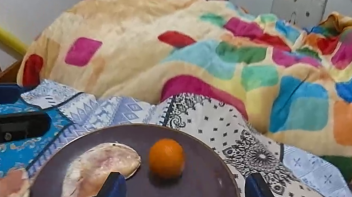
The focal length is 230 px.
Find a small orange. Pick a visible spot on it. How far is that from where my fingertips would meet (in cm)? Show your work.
Where the fingertips would meet: pixel (185, 185), depth: about 12.9 cm
Small orange: pixel (167, 157), depth: about 20.6 cm
Ahead = object depth - fingertip depth = 20.6 - 12.9 = 7.7 cm
Right of the fingertips: about -1.7 cm
Down from the fingertips: about -0.5 cm
Distance = sqrt(ahead^2 + right^2 + down^2) = sqrt(7.7^2 + (-1.7)^2 + (-0.5)^2) = 7.9 cm
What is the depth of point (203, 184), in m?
0.208
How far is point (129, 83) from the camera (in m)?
0.427
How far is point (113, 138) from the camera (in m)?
0.243
